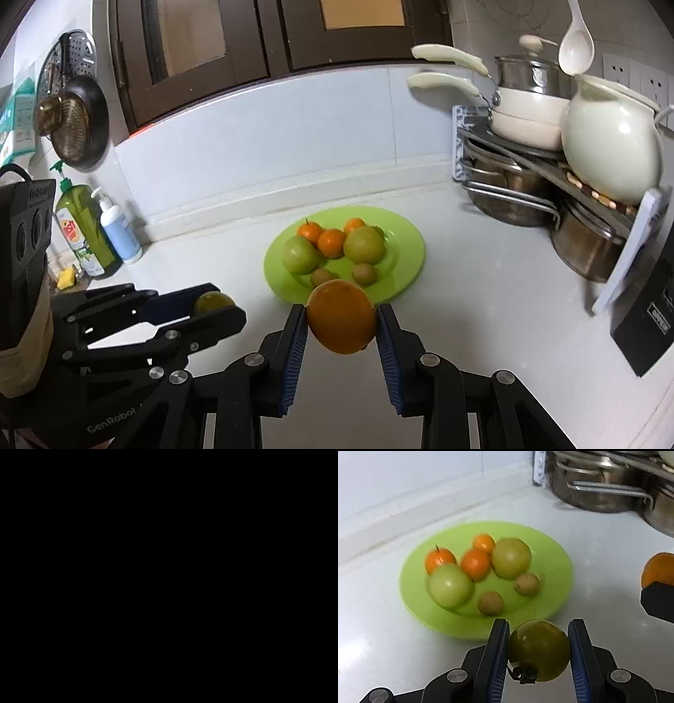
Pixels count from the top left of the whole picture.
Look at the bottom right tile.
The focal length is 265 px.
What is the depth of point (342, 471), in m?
0.291
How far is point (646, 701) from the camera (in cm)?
6.4
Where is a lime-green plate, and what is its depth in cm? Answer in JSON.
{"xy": [554, 560], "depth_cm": 35.2}
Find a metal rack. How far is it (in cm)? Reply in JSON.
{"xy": [633, 461], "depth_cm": 39.8}
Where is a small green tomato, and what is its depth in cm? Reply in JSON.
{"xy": [538, 649], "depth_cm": 10.5}
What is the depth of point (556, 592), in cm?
30.5
